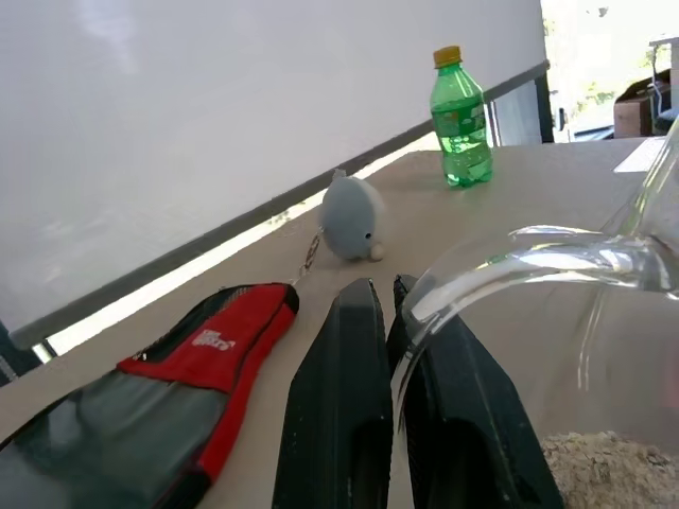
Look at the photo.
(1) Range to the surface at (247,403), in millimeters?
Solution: That's 279 mm.
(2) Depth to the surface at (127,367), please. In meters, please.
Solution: 0.332 m from the camera.
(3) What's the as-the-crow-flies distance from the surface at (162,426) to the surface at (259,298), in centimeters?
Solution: About 13.0 cm.
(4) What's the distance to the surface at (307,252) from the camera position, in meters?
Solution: It's about 0.487 m away.
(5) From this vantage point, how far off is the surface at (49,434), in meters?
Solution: 0.288 m or so.
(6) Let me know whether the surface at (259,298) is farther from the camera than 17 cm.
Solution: yep
